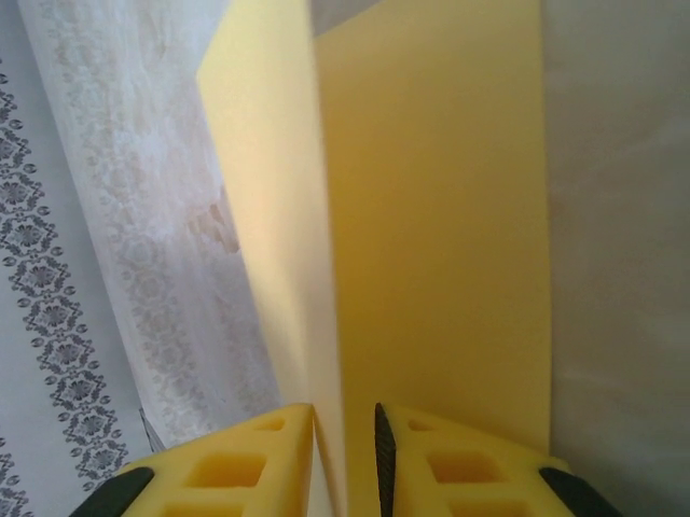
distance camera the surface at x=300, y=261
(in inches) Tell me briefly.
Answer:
The range from the camera to the surface at x=300, y=261 is 4.8 in.
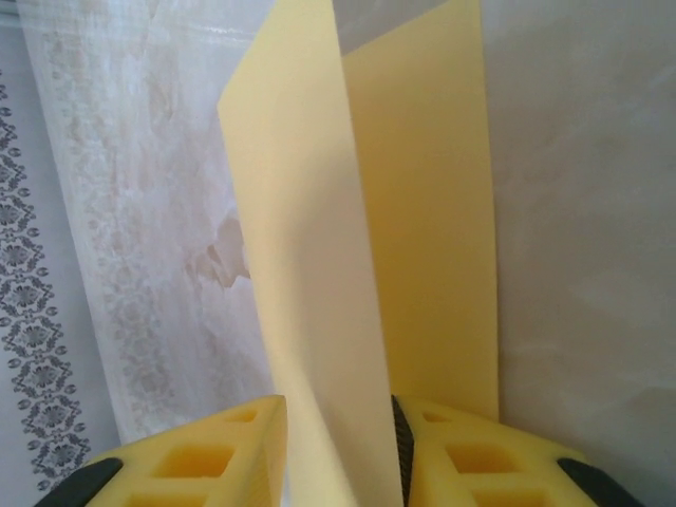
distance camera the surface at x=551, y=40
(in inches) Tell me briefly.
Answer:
The range from the camera to the surface at x=551, y=40 is 2.5 in.
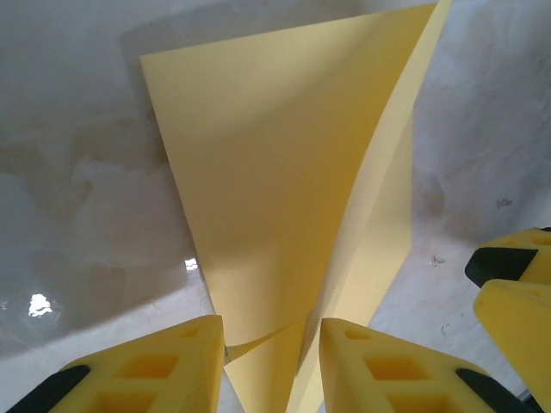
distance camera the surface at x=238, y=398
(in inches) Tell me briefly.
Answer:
The range from the camera to the surface at x=238, y=398 is 5.3 in.
